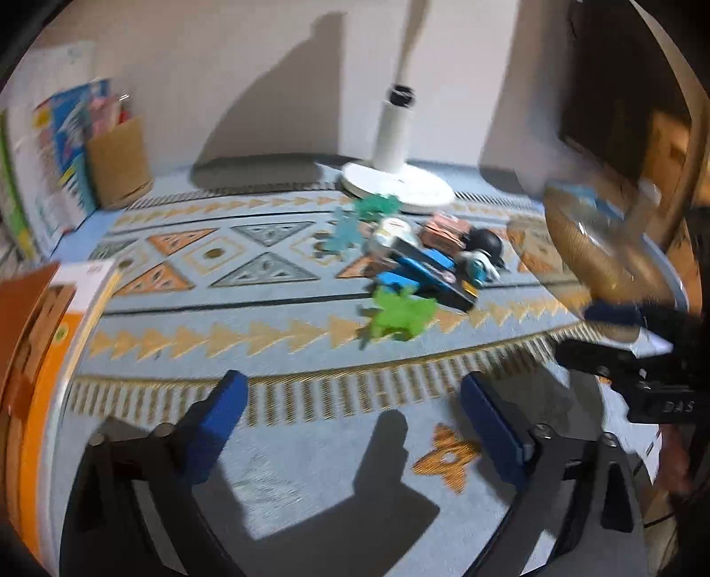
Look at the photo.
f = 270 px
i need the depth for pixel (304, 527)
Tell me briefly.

90 mm or so.

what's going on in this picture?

a gripper is reaching over a patterned cloth on a table, with a little pile of small colourful objects, a bowl and some books around it.

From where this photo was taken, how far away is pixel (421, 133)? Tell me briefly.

Around 386 mm.

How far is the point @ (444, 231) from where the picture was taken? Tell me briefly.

I'd say 245 mm.

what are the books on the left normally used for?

reading

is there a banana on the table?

no, there's no banana there.

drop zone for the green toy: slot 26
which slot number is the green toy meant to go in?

slot 26

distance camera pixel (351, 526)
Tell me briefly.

The camera is 93 mm from pixel (351, 526).

